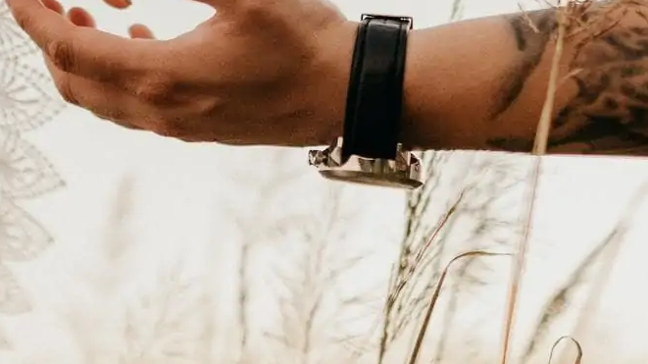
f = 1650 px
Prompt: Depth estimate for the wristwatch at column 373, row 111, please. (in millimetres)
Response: 727 millimetres.

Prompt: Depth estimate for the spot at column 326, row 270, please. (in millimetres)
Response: 703 millimetres.

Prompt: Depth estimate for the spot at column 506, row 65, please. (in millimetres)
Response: 743 millimetres.

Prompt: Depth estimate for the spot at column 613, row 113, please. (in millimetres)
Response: 725 millimetres.

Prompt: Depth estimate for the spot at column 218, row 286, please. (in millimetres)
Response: 780 millimetres.

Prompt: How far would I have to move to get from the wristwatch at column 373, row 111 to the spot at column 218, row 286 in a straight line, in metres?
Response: 0.119 metres.

